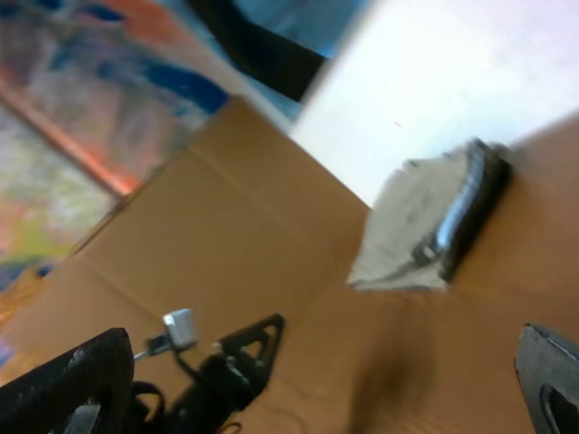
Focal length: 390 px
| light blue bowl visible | no |
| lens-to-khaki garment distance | 570 mm |
